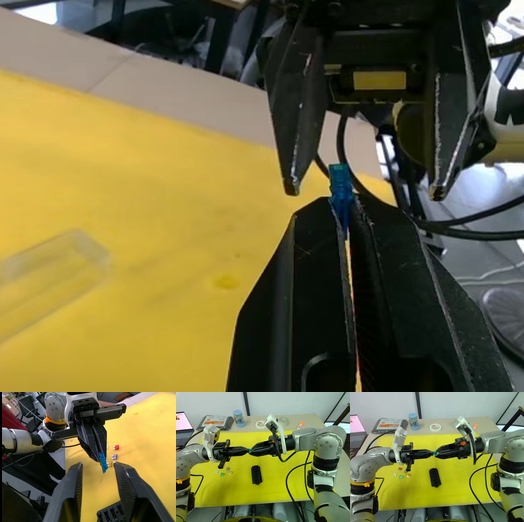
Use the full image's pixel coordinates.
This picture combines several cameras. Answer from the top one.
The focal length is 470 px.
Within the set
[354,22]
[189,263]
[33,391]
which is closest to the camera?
[354,22]

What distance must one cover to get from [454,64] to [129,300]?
26.7 cm

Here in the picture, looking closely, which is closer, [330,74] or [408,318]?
[408,318]

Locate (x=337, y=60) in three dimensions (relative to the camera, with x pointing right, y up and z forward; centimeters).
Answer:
(2.7, 4.9, 16.7)

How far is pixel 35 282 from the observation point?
0.317 metres

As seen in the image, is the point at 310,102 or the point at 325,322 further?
the point at 310,102

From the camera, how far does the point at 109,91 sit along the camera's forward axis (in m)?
0.610

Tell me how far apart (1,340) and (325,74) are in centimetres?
23.8

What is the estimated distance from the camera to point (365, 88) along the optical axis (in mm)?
173

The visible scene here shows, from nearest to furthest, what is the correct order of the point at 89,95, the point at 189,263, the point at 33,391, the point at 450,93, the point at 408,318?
1. the point at 408,318
2. the point at 450,93
3. the point at 33,391
4. the point at 189,263
5. the point at 89,95

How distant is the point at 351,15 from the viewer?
0.496 ft

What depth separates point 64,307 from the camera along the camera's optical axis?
0.308m

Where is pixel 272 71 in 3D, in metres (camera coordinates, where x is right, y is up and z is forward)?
(0.003, 0.040, 0.149)

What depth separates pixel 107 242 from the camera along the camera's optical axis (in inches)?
14.38

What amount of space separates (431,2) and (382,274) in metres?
0.110

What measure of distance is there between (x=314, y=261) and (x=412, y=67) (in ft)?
0.372

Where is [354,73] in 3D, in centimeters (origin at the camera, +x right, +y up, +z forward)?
(3.4, 4.5, 16.8)

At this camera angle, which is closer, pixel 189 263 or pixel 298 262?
pixel 298 262

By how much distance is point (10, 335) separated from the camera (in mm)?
282

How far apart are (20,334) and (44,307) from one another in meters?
0.021

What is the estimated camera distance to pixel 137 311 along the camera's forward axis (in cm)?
31.9

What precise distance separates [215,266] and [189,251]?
0.024m

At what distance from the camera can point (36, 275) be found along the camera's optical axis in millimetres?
320
